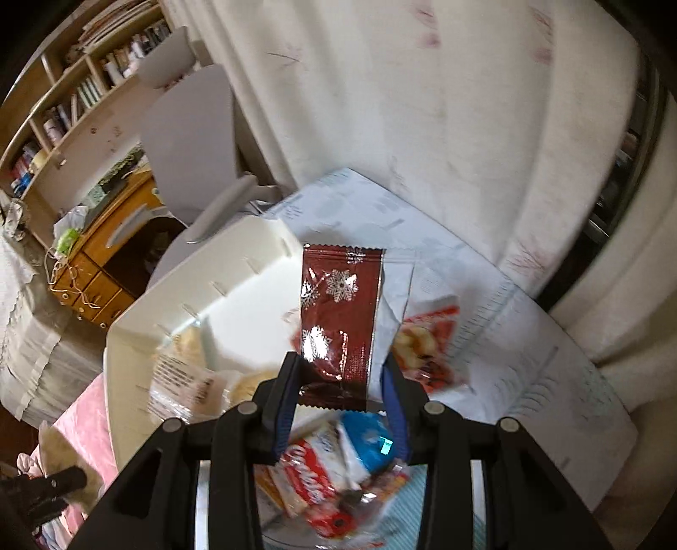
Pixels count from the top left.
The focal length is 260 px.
How far is the cream curtain near (444, 117) from where the picture was taken, in m? Roughly is fine. Answer: 0.21
Does the white tray near (139, 334) fall at a range of less than 0.2 metres from the camera? Yes or no? Answer: no
ok so point (405, 346) and the dark red snowflake wrapper near (338, 321), which one is further away from the camera in this shot Answer: point (405, 346)
Guess how far point (516, 368) is from the lens. Use m. Roughly is fine. Answer: 0.21
what is distance of point (268, 185) to the camera
Use m. Roughly is fine. Answer: 0.64
How far back from the lens is point (383, 320), in m? Roughly is fine. Answer: 0.11
ok so point (205, 129) and point (138, 202), which one is further away from the camera in this shot Answer: point (138, 202)
